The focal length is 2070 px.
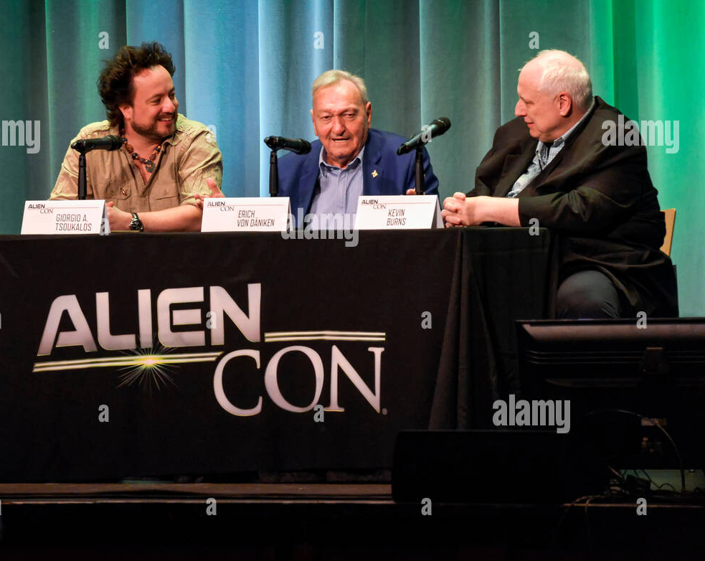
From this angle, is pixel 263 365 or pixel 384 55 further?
pixel 384 55

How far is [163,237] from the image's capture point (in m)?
5.52

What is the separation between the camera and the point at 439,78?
9023 mm

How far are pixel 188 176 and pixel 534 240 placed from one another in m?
1.92

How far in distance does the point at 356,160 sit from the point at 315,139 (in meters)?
0.97

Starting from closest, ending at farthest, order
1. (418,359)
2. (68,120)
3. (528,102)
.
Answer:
(418,359) → (528,102) → (68,120)

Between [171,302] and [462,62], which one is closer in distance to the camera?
[171,302]

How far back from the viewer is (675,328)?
476 centimetres

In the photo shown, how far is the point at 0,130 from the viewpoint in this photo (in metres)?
9.08

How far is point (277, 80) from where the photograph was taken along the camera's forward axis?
30.0 feet

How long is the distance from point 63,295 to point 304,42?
12.7 ft

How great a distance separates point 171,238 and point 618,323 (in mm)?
1339

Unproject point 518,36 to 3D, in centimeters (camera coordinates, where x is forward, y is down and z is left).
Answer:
(893, -105, -72)

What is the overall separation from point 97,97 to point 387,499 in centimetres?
479

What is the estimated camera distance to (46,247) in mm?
5538

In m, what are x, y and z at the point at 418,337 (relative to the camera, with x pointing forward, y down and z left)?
(5.42, 0.15, -0.17)

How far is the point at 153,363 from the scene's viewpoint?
5448 millimetres

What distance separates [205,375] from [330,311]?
37 cm

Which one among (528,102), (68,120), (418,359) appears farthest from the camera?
(68,120)

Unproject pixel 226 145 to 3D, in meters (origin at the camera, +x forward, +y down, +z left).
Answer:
(9.03, -0.59, 0.55)

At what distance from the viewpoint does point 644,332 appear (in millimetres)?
4751

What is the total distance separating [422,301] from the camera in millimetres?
5434

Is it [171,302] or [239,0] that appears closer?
[171,302]
